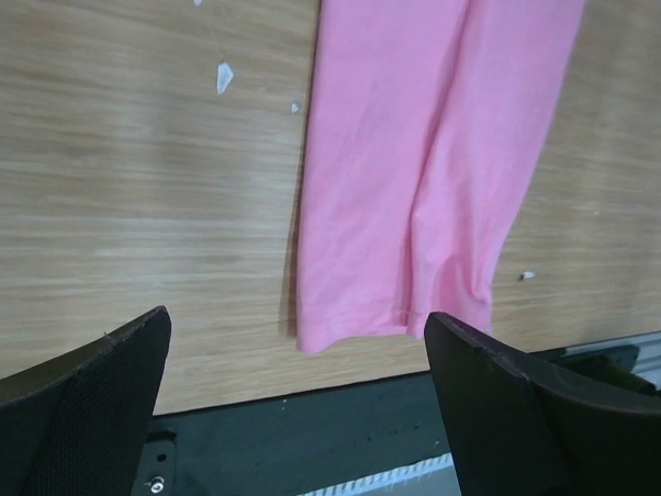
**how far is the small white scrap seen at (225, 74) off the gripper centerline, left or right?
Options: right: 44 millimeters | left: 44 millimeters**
left: 44 millimeters

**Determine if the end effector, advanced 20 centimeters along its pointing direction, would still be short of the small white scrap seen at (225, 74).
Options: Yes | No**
No

